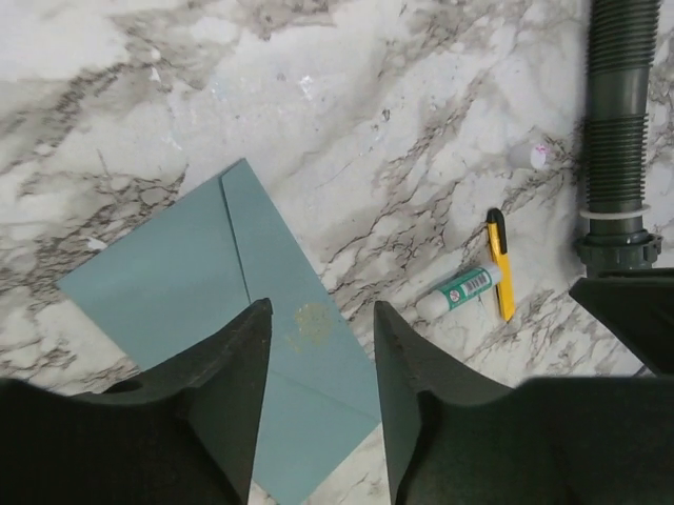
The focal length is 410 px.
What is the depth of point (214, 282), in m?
0.23
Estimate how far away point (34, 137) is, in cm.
17.8
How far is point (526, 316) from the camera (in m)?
0.40
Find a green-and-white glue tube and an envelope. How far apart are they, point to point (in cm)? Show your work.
Green-and-white glue tube: pixel (459, 289), depth ≈ 31.3 cm
Envelope: pixel (221, 251), depth ≈ 23.1 cm
Offset across the image ≈ 15.9 cm
Depth offset = 31.3 - 23.1 = 8.2 cm
Straight-line distance = √(offset across the image² + depth offset²) = √(15.9² + 8.2²) = 17.9 cm
